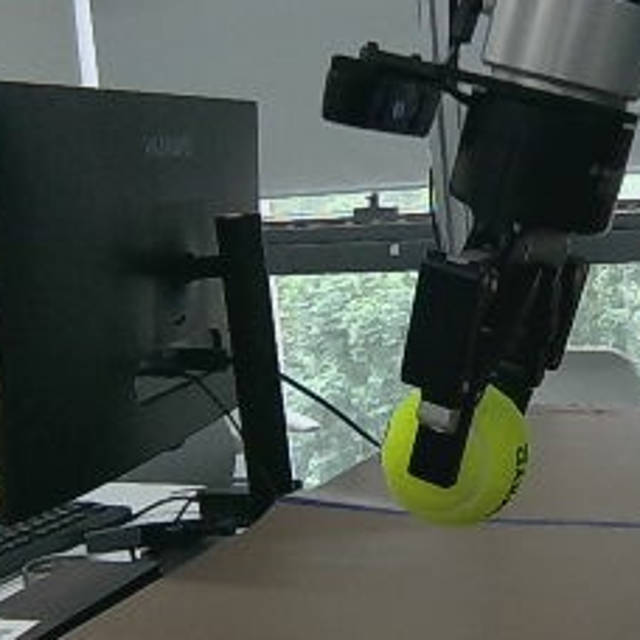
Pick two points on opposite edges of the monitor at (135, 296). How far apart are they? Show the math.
Real span ≈ 31.6 cm
Opposite edges: (126, 90), (144, 465)
Span in the image = √((144 - 126)² + (465 - 90)²) = 375 px
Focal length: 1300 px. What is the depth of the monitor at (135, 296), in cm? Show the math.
Depth = focal length · real span / span in the image = 1300 · 31.6 / 375 = 109.5 cm
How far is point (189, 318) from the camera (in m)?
1.19
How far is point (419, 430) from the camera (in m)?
0.56
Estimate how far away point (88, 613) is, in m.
0.95
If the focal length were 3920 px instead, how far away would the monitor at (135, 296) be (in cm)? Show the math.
Depth = focal length · real span / span in the image = 3920 · 31.6 / 375 = 330.3 cm
